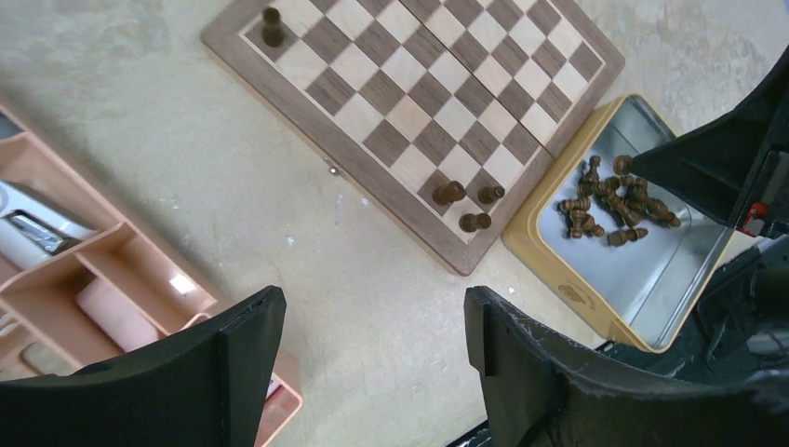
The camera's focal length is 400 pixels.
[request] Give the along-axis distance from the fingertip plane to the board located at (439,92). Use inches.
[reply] 9.5 in forward.
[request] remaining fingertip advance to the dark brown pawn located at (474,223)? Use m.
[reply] About 0.141 m, forward only.
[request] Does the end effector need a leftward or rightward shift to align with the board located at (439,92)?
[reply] It's right for the board located at (439,92).
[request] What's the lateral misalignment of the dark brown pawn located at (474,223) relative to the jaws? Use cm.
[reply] 6.9 cm right, roughly.
